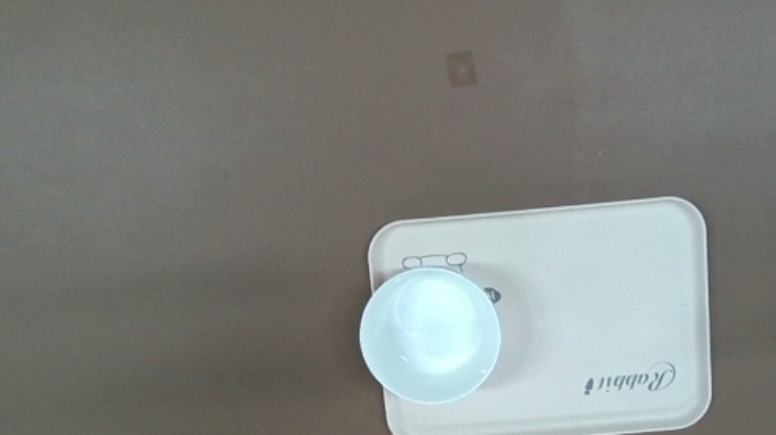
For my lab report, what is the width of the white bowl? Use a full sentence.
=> From the image, the width of the white bowl is estimated at 118mm.
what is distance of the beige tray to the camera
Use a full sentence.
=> The camera is separated from the beige tray by 555mm.
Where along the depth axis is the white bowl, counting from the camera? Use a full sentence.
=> The distance from the camera to the white bowl is 553mm.
